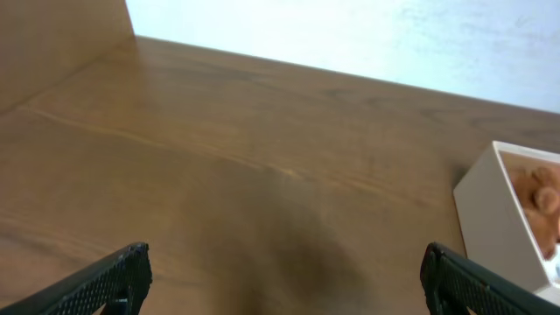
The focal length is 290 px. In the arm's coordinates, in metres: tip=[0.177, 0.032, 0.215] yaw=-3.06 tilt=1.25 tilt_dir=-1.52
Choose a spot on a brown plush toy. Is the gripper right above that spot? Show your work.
Brown plush toy: pixel (535, 184)
Spot straight below the gripper: below the picture
Gap right in the picture ≈ 0.300 m
Gap up in the picture ≈ 0.164 m
Picture right, in the arm's axes = (cos(yaw), sin(yaw)) = (cos(-3.06), sin(-3.06)) = (-0.997, -0.082)
Picture up, in the arm's axes = (-sin(yaw), cos(yaw)) = (0.082, -0.997)
Move = gap right × picture right + gap up × picture up = 0.300 × (-0.997, -0.082) + 0.164 × (0.082, -0.997) = (-0.286, -0.188) m
Target = tip + move = (0.177, 0.032) + (-0.286, -0.188) = (-0.109, -0.156) m
Length of the move = √((-0.286)² + (-0.188)²) = 0.342 m
Lined up (within 0.02 m)? 0.342 ≥ 0.02, so no
